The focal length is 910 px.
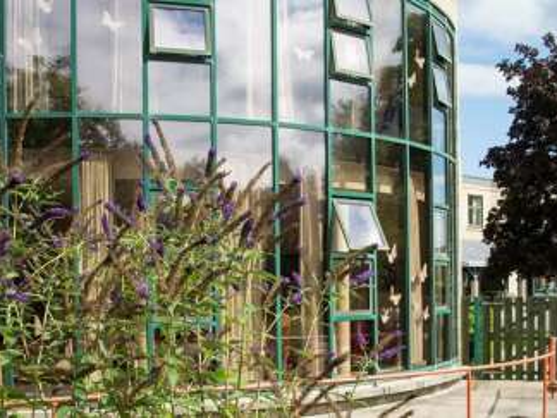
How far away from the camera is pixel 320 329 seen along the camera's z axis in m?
10.7

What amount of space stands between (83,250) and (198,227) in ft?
1.93

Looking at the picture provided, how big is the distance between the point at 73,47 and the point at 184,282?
7444 mm

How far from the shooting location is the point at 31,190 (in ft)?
10.6

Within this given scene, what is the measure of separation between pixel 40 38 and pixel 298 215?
11.1 ft

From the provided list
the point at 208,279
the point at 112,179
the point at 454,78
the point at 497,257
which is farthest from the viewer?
the point at 497,257

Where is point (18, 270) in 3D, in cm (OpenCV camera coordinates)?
(-92, 22, 335)

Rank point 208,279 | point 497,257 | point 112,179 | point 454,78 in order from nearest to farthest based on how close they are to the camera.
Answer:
point 208,279
point 112,179
point 454,78
point 497,257

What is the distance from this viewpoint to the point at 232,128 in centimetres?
1038

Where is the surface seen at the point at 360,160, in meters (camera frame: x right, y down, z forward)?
(1.01, -0.59, 11.23)

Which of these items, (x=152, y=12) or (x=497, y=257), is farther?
(x=497, y=257)

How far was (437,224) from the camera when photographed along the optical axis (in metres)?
12.7

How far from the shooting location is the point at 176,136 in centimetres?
1013

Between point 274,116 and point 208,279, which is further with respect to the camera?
point 274,116

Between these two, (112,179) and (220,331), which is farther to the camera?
(112,179)

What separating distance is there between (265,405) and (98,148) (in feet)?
23.0

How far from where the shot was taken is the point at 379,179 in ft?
37.8

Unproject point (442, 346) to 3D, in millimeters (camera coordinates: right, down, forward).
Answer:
(2318, 1945, 12770)

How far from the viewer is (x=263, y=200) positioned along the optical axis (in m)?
10.2

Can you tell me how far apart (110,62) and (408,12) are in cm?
405

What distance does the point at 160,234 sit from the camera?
3.37m

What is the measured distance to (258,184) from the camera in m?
10.5

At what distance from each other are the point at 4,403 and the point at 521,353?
46.6 feet
